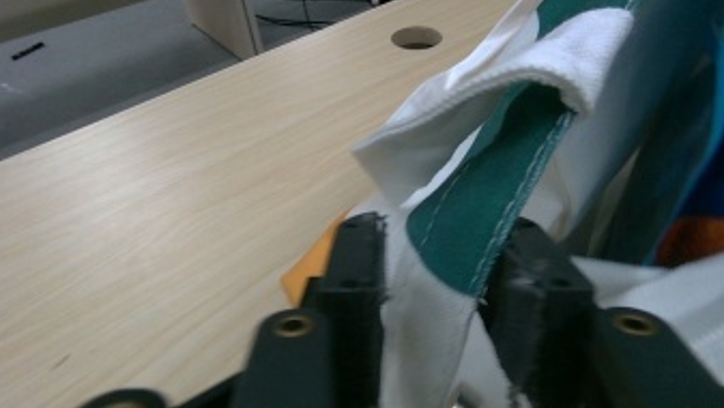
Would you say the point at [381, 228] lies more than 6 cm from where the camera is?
yes
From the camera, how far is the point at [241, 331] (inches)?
9.7 in
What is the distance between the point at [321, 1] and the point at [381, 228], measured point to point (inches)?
78.3 in
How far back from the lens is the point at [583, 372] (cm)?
7.3 cm
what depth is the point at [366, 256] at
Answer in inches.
3.5 in
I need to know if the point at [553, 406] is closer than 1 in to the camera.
no
